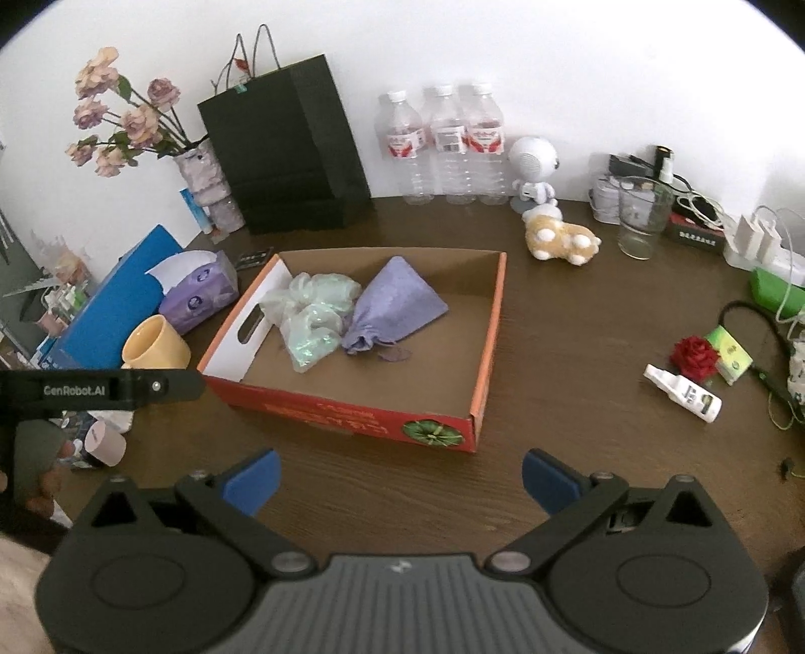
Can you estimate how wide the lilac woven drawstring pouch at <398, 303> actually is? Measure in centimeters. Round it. I'd say 8 centimeters.
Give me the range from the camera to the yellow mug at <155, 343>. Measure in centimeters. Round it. The depth is 46 centimeters.
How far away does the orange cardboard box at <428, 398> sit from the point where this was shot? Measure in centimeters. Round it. Its depth is about 41 centimeters.
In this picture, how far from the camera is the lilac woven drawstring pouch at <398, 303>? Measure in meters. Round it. I'd estimate 0.45 meters.
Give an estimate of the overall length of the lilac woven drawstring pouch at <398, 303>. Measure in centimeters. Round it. Looks like 13 centimeters.
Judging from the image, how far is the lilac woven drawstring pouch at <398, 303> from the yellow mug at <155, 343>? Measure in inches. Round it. I'd say 14 inches.
